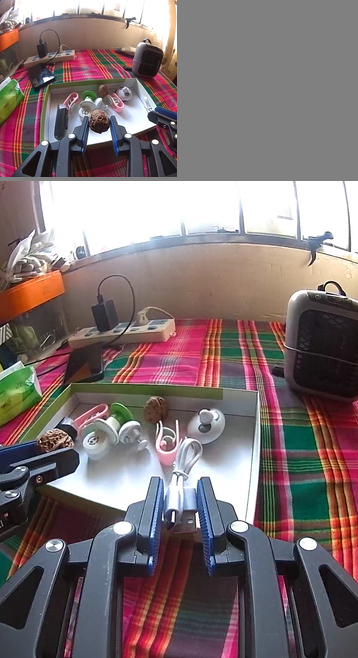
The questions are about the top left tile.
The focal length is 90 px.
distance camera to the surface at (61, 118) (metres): 0.15
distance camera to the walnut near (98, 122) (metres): 0.10
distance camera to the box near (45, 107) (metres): 0.17
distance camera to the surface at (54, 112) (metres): 0.19
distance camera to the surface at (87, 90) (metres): 0.24
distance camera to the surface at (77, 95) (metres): 0.20
